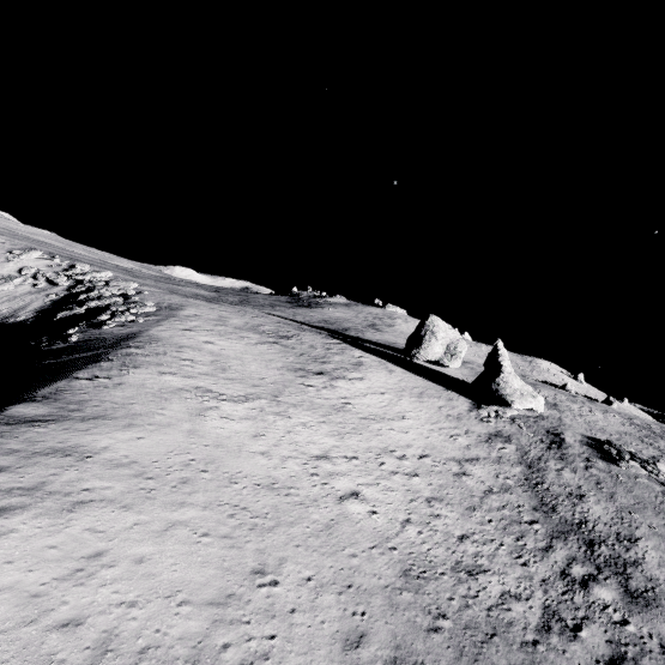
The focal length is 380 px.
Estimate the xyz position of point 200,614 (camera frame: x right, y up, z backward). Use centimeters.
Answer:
(-359, -770, -1010)

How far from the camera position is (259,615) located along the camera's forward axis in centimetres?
1082

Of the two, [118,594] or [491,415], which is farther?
[491,415]

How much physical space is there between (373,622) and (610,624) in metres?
11.0

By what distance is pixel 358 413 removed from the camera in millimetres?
28697

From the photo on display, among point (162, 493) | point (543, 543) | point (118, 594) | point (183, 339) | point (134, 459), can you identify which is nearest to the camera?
point (118, 594)

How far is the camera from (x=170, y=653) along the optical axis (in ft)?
28.9

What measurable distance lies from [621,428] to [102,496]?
4926 cm

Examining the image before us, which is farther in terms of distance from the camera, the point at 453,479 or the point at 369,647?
the point at 453,479

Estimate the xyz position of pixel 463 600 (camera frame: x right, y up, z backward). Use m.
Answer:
(5.10, -10.55, -14.69)

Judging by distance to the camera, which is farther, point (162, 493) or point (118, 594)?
point (162, 493)

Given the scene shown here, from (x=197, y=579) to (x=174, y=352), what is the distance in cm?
1866

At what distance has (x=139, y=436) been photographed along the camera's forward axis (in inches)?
653

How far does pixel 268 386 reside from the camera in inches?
1089

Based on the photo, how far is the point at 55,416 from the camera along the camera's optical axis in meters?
16.0

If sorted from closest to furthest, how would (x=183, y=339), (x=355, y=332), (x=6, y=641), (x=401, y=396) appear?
(x=6, y=641)
(x=183, y=339)
(x=401, y=396)
(x=355, y=332)

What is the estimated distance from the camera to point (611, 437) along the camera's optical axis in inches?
1430

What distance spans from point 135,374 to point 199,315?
17613mm

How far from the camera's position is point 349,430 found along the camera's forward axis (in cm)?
2566

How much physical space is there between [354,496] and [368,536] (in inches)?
102

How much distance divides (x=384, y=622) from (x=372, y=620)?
1.41 ft

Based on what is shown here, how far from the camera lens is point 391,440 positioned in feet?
86.6

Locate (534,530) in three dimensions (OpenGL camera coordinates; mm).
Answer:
(11156, -10990, -20935)
